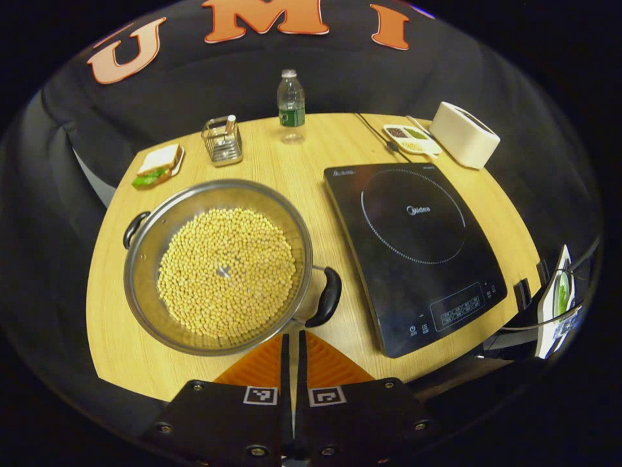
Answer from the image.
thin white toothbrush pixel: No thin white toothbrush visible.
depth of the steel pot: 228 mm.
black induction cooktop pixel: (414, 253)
